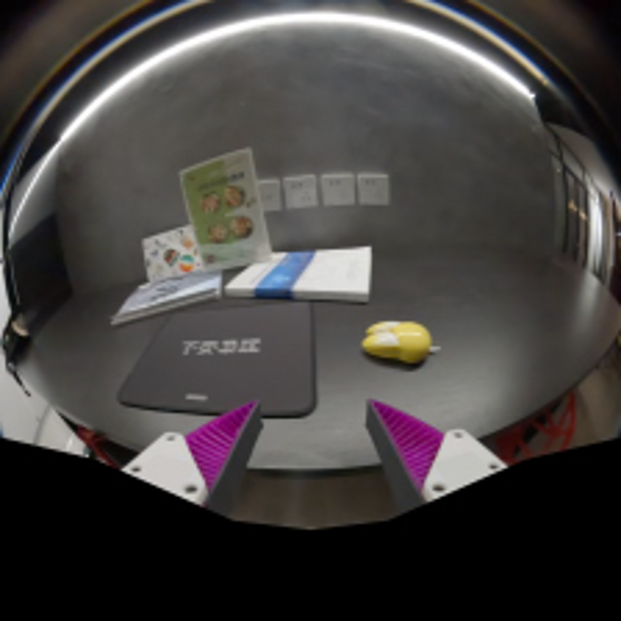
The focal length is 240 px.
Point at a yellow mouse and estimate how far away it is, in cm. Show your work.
Pixel: (397, 342)
Edge pixels: (396, 322), (396, 359)
Size in the image = 359 - 322 = 37 px
True size ~ 4.8 cm
Depth = focal length * true size / size in the image = 240 * 4.8 / 37 = 31.1 cm
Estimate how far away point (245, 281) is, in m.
0.521
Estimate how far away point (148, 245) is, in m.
0.631
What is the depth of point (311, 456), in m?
0.201
